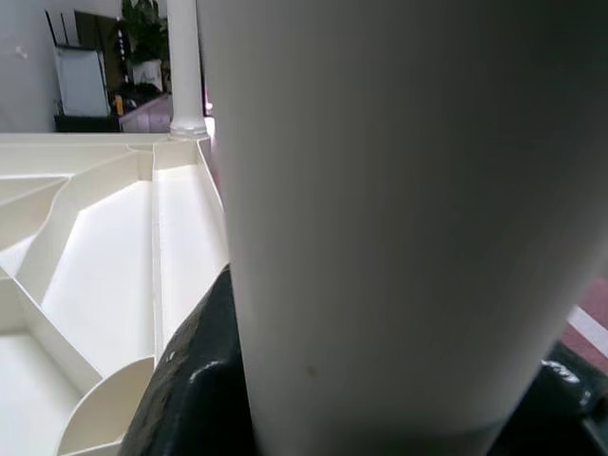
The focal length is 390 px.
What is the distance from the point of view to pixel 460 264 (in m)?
0.05

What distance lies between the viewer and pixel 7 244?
0.36 m

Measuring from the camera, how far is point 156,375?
63mm

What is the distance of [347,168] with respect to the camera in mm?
49

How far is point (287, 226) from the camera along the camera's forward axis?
2.18 inches

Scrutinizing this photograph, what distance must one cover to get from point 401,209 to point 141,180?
0.60 m

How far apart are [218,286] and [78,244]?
38.9cm

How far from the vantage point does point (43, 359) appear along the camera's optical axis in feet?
0.82

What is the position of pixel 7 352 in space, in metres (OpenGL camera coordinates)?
(-0.196, -0.085, -0.252)

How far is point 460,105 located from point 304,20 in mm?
21

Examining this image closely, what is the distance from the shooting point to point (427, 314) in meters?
0.06

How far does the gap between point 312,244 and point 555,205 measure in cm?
3.2

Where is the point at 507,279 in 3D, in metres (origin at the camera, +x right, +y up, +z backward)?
(0.028, -0.008, -0.052)

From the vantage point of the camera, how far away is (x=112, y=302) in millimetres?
312

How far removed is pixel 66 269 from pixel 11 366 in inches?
4.93

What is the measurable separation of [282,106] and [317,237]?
0.02 m

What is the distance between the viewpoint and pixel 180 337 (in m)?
0.07

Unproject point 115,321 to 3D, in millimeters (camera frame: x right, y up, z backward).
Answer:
(-143, -74, -288)
